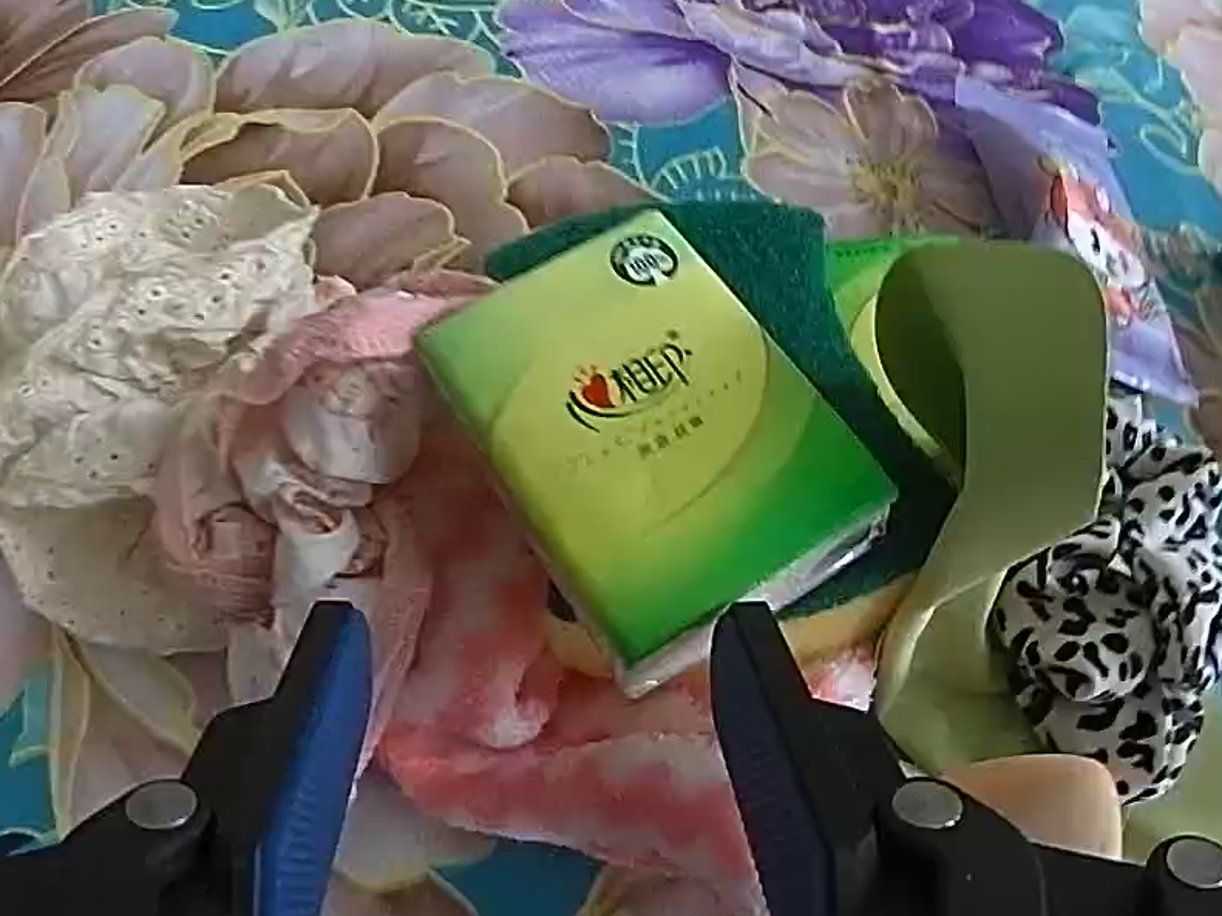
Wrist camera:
Operator: Compared to 3 inches, is the green tissue pack wider?
Options: No | Yes
Robot: No
Operator: From the camera, how far is the green tissue pack?
Options: 1.5 inches | 9.8 inches | 5.3 inches | 2.8 inches
Robot: 5.3 inches
